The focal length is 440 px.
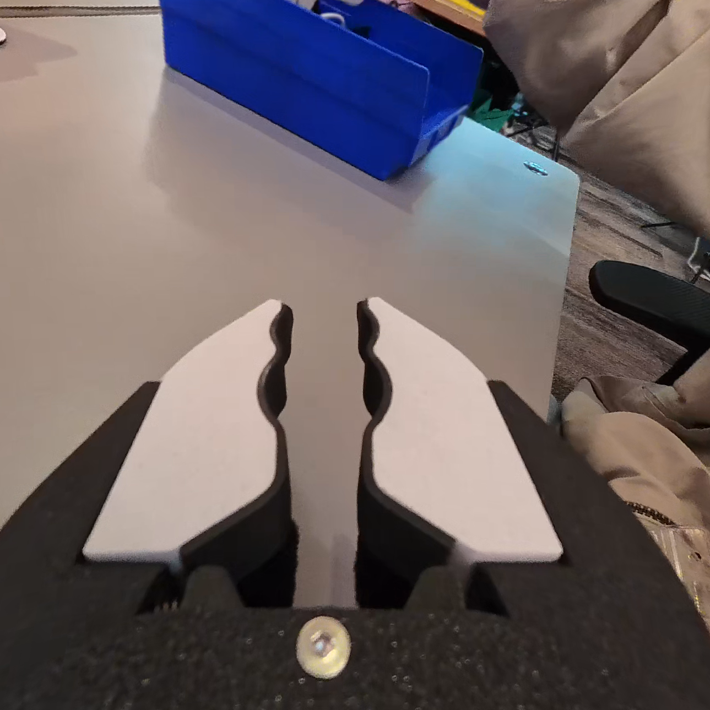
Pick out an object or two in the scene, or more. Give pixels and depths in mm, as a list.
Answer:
- grey table (31, 267): 217 mm
- tan sleeve (660, 38): 336 mm

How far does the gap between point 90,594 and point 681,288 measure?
51.5 centimetres

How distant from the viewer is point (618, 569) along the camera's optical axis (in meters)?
0.06

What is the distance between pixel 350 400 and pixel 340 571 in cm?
8.4

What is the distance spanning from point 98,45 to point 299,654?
0.56m

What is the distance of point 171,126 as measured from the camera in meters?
0.36

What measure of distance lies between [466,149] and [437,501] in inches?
23.29

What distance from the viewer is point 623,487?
11.88 inches

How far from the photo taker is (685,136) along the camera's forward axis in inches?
13.54

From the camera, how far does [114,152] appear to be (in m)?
0.31

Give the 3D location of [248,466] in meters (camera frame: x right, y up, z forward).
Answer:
(-0.018, -0.019, 0.075)

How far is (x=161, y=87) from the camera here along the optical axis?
40.4 centimetres

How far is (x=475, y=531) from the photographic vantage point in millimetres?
67

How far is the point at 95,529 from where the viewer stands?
64 mm

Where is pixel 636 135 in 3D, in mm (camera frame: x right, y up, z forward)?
(219, 173, 355)
